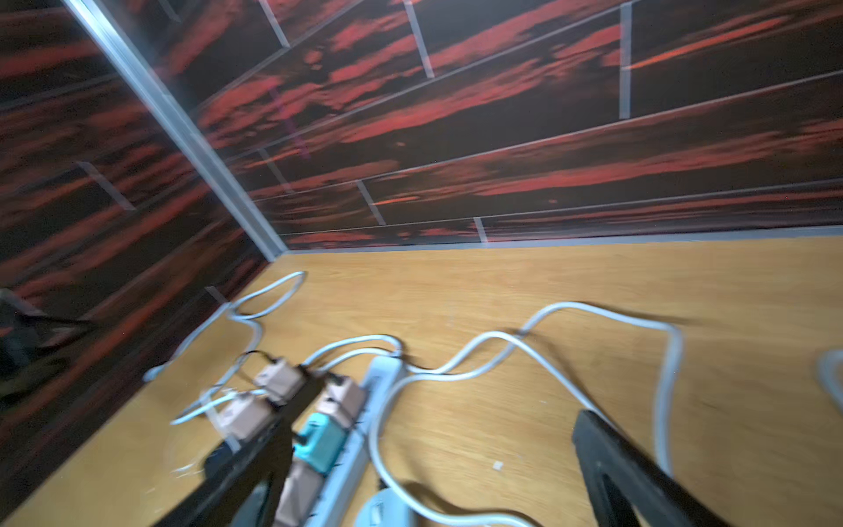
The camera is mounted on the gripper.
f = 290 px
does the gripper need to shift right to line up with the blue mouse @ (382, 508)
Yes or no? No
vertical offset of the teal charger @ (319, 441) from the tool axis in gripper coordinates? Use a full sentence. For the arm to point straight at the teal charger @ (319, 441), its up/down shift in the tool frame is 19.3cm down.
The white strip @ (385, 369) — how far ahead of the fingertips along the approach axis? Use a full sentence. Ignoring sideways offset, the white strip @ (385, 369) is ahead of the fingertips along the tool axis by 22.0cm.
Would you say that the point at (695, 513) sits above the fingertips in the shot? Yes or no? No.
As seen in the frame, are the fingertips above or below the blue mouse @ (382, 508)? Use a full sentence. In the frame, the fingertips are above the blue mouse @ (382, 508).
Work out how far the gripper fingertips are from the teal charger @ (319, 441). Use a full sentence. The gap between the jaw tips and the teal charger @ (319, 441) is about 25.7cm.
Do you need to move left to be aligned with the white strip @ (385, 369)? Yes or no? Yes
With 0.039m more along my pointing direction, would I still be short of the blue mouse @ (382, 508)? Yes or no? Yes
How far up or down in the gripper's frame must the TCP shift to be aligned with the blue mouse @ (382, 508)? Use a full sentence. In the tool frame, the vertical correction needed to align with the blue mouse @ (382, 508) is 22.0cm down.
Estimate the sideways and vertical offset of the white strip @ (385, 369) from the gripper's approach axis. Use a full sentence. The in-plane displacement from the gripper axis to the white strip @ (385, 369) amounts to 5.9cm left and 19.8cm down.
